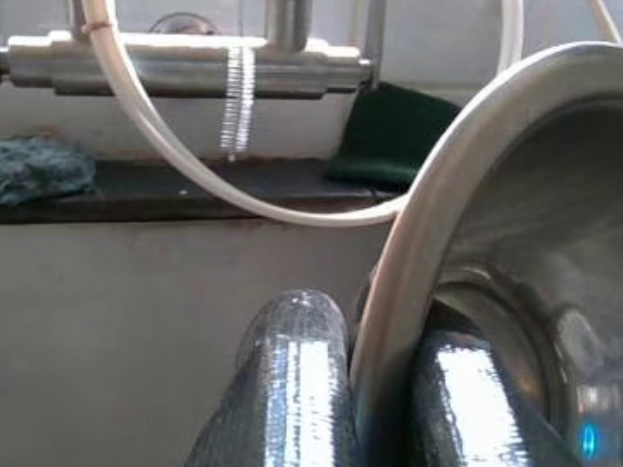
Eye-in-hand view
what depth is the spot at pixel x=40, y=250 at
The depth is 343mm.
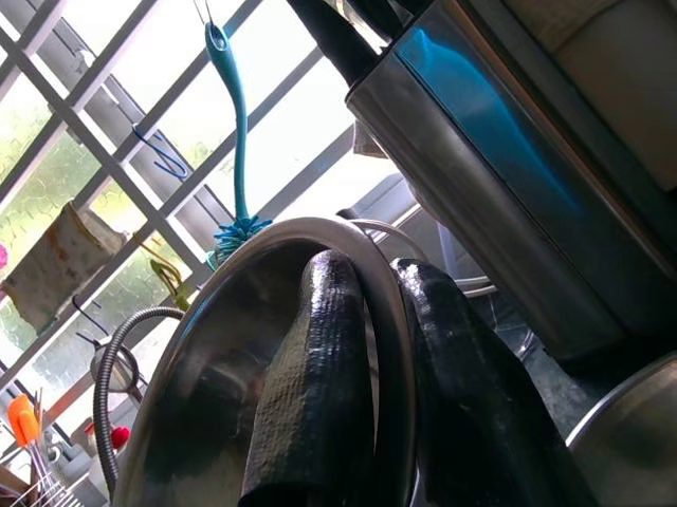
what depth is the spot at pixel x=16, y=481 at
The depth is 682mm.
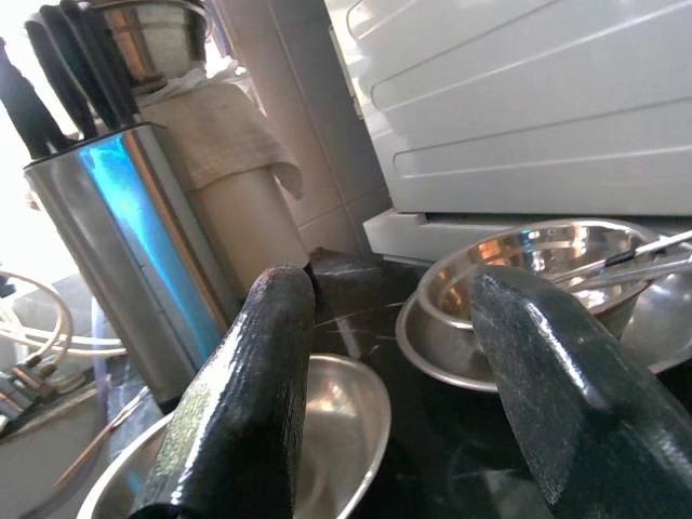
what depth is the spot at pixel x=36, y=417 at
The depth is 508mm.
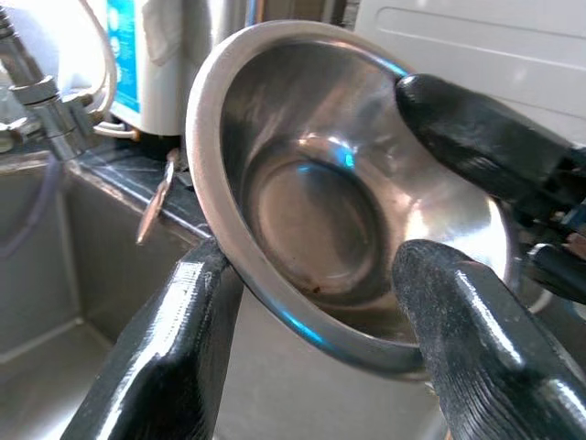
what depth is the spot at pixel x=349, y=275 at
The depth is 157mm.
